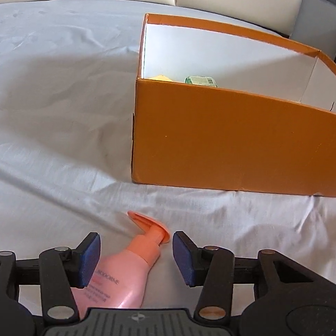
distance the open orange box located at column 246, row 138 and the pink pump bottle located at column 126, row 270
14.6 centimeters.
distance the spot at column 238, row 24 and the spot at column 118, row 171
78.7 centimeters.
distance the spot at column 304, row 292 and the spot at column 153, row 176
20.2 centimeters.
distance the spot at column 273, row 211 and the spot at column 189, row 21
27.7 centimeters.
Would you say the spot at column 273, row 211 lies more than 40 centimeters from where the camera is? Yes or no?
No.
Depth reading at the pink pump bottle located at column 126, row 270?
17.2 centimeters.
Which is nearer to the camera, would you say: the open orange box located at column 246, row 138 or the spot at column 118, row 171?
The open orange box located at column 246, row 138.
